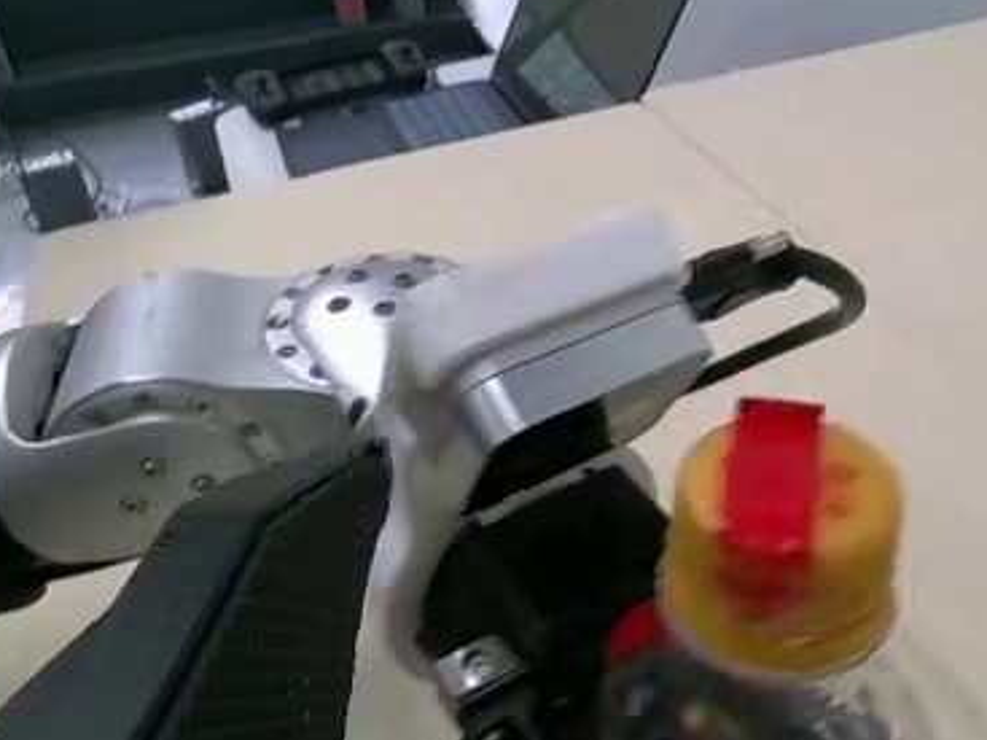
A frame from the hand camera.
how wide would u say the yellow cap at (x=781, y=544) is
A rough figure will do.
27 mm
